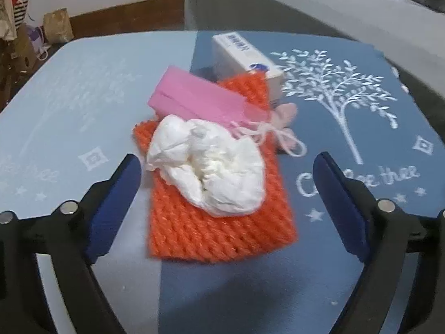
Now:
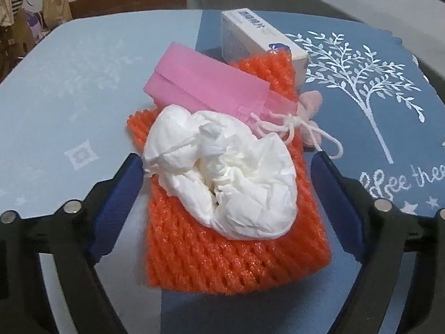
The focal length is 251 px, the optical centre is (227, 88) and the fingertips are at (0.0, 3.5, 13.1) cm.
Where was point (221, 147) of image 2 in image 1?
[206, 145]
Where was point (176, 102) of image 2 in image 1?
[174, 113]
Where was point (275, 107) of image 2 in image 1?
[251, 116]
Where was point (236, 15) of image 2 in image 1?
[225, 39]
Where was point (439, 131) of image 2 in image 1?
[411, 136]
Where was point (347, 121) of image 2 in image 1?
[321, 128]
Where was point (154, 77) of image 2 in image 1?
[156, 93]
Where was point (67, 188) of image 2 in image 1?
[81, 185]
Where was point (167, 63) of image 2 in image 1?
[166, 82]
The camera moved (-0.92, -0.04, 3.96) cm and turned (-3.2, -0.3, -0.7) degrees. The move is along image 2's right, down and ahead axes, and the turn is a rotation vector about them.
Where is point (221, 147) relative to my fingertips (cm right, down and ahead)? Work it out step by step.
In image 1: (206, 145)
Lens distortion: small
With the camera's turn undone = (206, 145) rotated by (3.2, 0.3, 0.7) degrees = (207, 130)
Shift in y = 130 - 147 = -17 px
Pixels from centre = 130 - 88 = 42 px
Depth = (focal length * move down - pixels from centre * move ahead) / shift = (251 * (-0.04) - 42 * 3.96) / (-17) = (-10.04 - 166.32) / (-17) = -176.36 / (-17) = 10.4 cm
Right of the camera = (x - centre x) * depth / focal length = (221 - 227) * 10.4 / 251 = -0.2 cm
Down from the camera = (y - centre y) * depth / focal length = (147 - 88) * 10.4 / 251 = 2.4 cm
From the fingertips = (right, down, depth) - fingertips = (-0.2, 2.4, 10.4) - (0.0, 3.5, 13.1) = (-0.2, -1.1, -2.7) cm
Would the fingertips close on that exact spot? maybe
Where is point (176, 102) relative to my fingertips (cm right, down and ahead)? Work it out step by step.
In image 1: (174, 113)
Lens distortion: small
With the camera's turn undone = (174, 113) rotated by (3.2, 0.3, 0.7) degrees = (175, 98)
Shift in y = 98 - 102 = -4 px, too small to triangulate
Depth by eye ~ 14.1 cm
Right of the camera = (x - centre x) * depth / focal length = (176 - 227) * 14.1 / 251 = -2.9 cm
Down from the camera = (y - centre y) * depth / focal length = (102 - 88) * 14.1 / 251 = 0.8 cm
From the fingertips = (right, down, depth) - fingertips = (-2.9, 0.8, 14.1) - (0.0, 3.5, 13.1) = (-2.9, -2.7, 1.0) cm
Would the fingertips close on that exact spot? no
